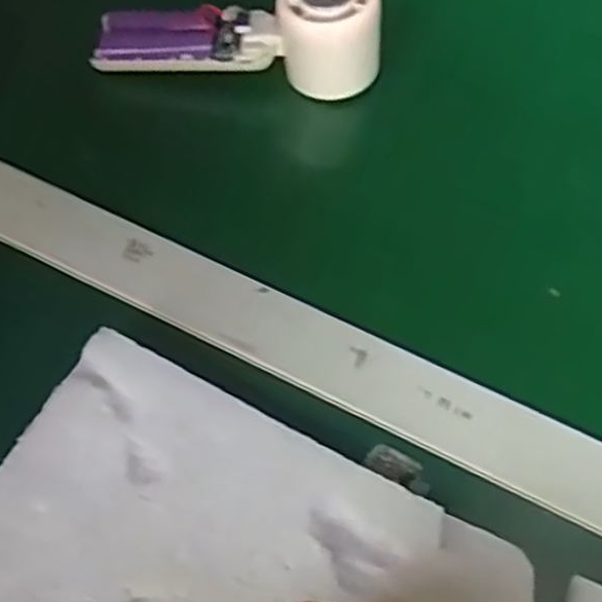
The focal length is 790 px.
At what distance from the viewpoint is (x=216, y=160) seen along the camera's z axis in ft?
1.54

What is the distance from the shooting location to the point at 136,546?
1.034 ft

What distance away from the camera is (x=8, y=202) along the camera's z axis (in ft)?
1.35

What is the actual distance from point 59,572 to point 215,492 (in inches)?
2.65

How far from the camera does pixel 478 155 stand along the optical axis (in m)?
0.51

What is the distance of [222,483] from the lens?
1.083 feet

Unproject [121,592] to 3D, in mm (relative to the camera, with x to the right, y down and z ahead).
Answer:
(-69, 112, 306)

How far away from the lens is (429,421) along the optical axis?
360 millimetres

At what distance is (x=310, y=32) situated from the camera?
430 mm

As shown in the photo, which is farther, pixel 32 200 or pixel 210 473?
pixel 32 200

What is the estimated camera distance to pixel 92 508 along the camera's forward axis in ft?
1.05

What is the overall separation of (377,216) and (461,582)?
0.778 feet

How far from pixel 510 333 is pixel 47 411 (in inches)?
9.74

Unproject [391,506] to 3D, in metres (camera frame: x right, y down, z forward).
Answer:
(0.038, 0.085, 0.329)

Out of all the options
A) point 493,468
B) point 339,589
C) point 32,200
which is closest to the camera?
point 339,589

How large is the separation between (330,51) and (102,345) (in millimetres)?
207

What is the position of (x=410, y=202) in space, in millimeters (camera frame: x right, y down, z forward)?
(69, -62, 495)

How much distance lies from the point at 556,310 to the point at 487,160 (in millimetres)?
118

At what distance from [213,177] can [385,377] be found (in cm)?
17.4

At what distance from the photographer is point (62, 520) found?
1.038ft

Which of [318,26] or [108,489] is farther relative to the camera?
[318,26]

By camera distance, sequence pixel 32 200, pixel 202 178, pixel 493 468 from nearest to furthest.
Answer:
pixel 493 468, pixel 32 200, pixel 202 178

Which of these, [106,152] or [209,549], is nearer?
[209,549]
